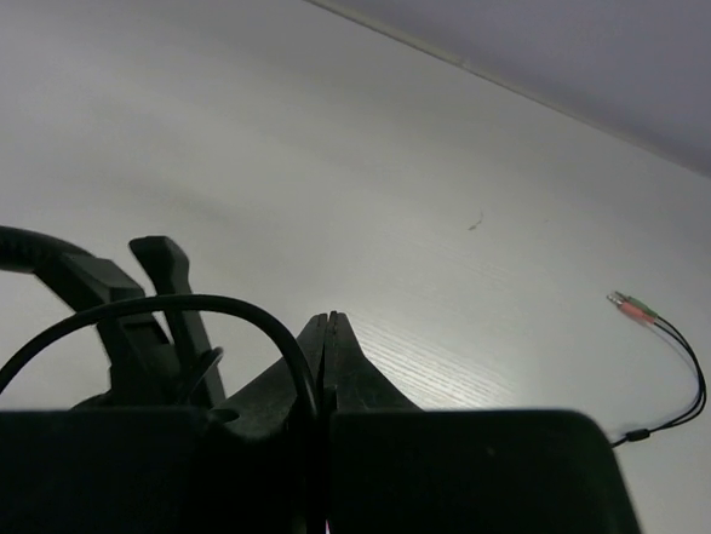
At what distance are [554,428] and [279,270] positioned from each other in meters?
0.408

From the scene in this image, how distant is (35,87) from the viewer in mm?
454

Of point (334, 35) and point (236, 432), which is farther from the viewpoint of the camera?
point (334, 35)

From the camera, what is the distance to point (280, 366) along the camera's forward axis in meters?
0.102

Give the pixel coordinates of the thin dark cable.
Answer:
(200, 302)

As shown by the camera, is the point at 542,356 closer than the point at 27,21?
Yes

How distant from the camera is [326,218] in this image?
45.8cm

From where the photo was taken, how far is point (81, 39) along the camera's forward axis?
482 millimetres

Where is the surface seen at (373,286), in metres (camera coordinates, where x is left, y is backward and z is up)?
(-0.016, -0.442, -0.018)

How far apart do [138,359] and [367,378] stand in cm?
8.5

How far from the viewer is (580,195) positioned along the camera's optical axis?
0.516m

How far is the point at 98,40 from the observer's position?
1.591ft

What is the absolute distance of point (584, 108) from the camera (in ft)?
1.838

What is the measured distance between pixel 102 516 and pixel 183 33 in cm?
57.3

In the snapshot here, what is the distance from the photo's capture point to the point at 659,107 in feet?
1.711

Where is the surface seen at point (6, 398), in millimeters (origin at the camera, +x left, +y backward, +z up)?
(269, -361, -102)

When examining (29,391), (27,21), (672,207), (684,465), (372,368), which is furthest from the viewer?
(672,207)

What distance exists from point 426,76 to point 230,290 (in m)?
0.326
